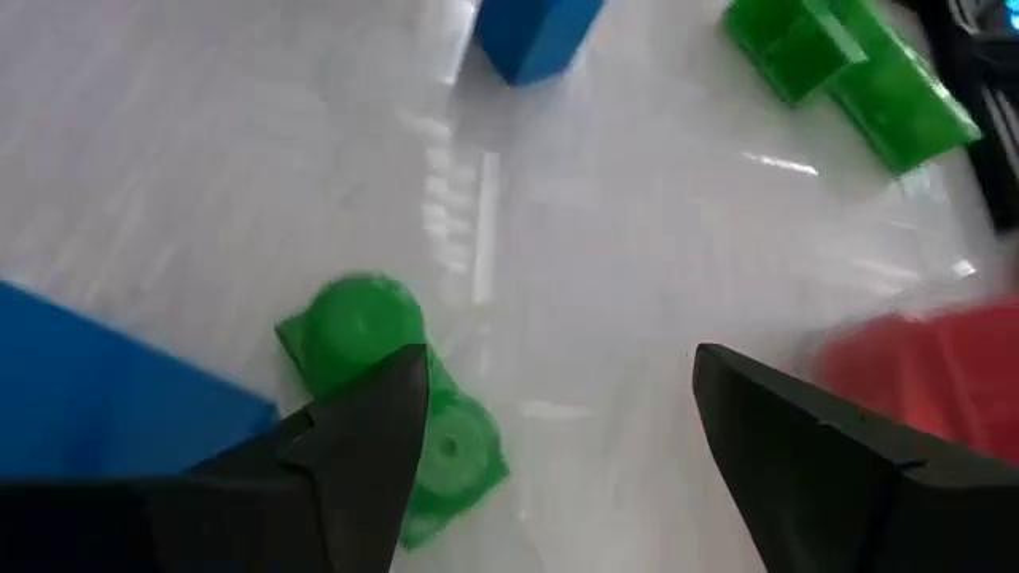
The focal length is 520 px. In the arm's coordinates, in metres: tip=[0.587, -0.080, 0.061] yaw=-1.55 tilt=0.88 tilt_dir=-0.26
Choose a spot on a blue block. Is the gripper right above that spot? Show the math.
Blue block: at (529, 31)
Spot straight below the gripper: (487, 425)
Offset right in the image ≈ 0.002 m
Offset up in the image ≈ 0.132 m
Image right, in the arm's axes = (cos(yaw), sin(yaw)) = (cos(-1.55), sin(-1.55)) = (0.021, -1.000)
Image up, in the arm's axes = (-sin(yaw), cos(yaw)) = (1.000, 0.021)
Move = offset right × image right + offset up × image up = 0.002 × (0.021, -1.000) + 0.132 × (1.000, 0.021) = (0.132, 0.001) m
New position = tip + move = (0.587, -0.080) + (0.132, 0.001) = (0.719, -0.079) m
Distance to move = √(0.132² + 0.001²) = 0.132 m
Lined up (within 0.02 m)? 0.132 ≥ 0.02, so no
